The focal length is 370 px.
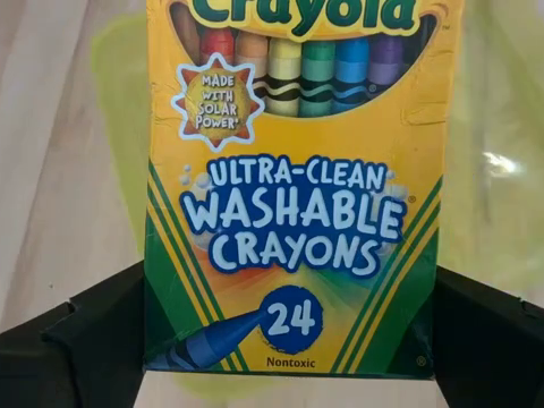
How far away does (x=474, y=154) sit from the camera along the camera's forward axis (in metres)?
0.235

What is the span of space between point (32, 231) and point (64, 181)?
0.119 ft

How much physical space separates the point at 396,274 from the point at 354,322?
0.015 metres

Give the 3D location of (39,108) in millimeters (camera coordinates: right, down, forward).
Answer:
(-159, -65, 240)

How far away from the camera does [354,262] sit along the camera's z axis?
8.6cm

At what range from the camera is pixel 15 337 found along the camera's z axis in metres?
0.058

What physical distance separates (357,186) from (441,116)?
25 millimetres

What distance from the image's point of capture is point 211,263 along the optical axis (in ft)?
0.276

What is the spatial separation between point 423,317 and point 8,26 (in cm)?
32.5

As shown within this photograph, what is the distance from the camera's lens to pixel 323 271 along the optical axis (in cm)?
8.6

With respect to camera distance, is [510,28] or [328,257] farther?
[510,28]

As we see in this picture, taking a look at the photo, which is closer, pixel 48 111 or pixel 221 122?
pixel 221 122

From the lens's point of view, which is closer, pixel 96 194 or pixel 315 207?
pixel 315 207

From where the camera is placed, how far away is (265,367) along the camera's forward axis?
0.278 ft

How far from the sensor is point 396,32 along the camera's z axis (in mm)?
84

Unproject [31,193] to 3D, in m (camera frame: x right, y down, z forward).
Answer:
(-0.154, -0.007, 0.224)

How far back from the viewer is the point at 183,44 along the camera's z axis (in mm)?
82

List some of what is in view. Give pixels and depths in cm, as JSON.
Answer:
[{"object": "yellow-green crayon box", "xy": [296, 194], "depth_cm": 8.5}]
